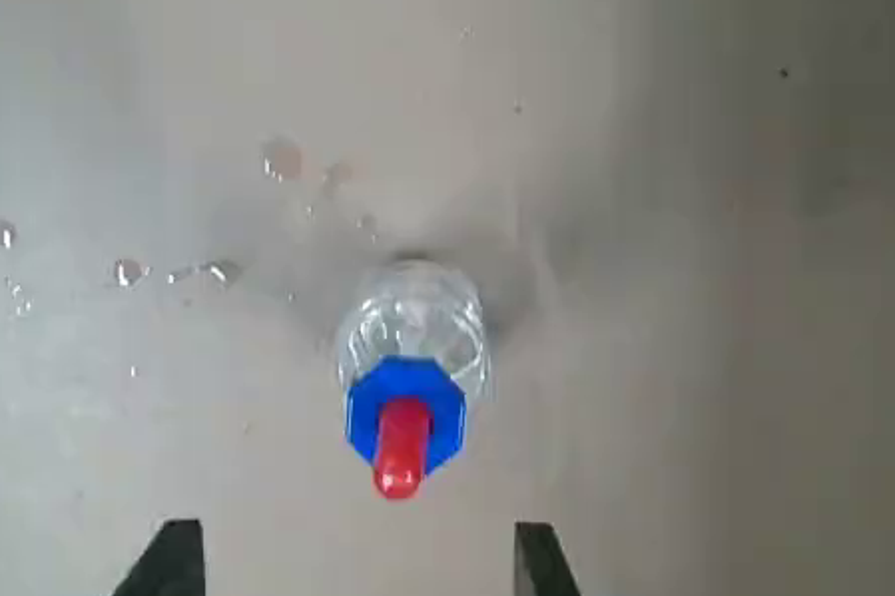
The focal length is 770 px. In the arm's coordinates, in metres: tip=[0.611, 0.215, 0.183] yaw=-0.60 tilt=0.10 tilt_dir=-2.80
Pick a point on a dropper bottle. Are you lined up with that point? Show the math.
Dropper bottle: at (409, 353)
Spot straight below the gripper: (386, 440)
Gap right in the image ≈ 0.005 m
Gap up in the image ≈ 0.013 m
Image right, in the arm's axes = (cos(yaw), sin(yaw)) = (cos(-0.60), sin(-0.60)) = (0.825, -0.565)
Image up, in the arm's axes = (-sin(yaw), cos(yaw)) = (0.565, 0.825)
Move = gap right * image right + gap up * image up = 0.005 * (0.825, -0.565) + 0.013 * (0.565, 0.825) = (0.011, 0.008) m
New position = tip + move = (0.611, 0.215) + (0.011, 0.008) = (0.622, 0.223) m
Distance to move = sqrt(0.011^2 + 0.008^2) = 0.014 m
Lined up (within 0.02 m)? 0.014 < 0.02, so yes
